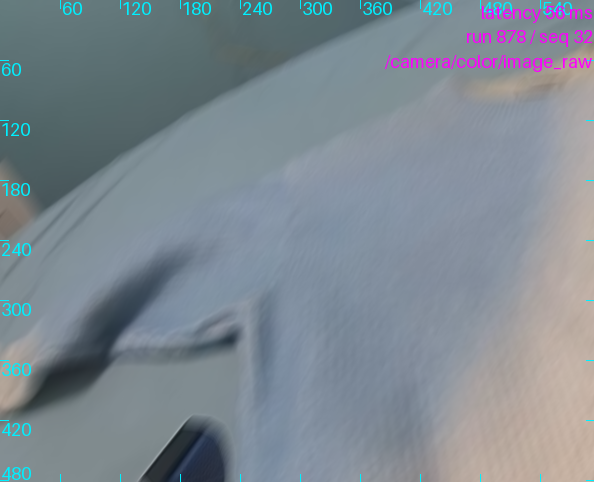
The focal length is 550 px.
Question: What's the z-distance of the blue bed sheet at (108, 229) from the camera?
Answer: 84.6 cm.

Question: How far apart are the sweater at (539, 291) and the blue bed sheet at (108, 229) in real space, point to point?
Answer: 67.4 cm.

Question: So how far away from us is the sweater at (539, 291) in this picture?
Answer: 36.8 cm.

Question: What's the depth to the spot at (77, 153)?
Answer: 196.3 cm.

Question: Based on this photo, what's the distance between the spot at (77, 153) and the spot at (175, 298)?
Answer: 160.4 cm.

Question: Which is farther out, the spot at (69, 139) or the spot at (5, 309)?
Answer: The spot at (69, 139).

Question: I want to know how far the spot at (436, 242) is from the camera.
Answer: 44.9 cm.

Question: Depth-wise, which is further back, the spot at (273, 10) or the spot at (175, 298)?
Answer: The spot at (273, 10).

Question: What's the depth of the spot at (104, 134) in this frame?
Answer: 193.8 cm.

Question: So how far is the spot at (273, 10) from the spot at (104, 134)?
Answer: 74.1 cm.

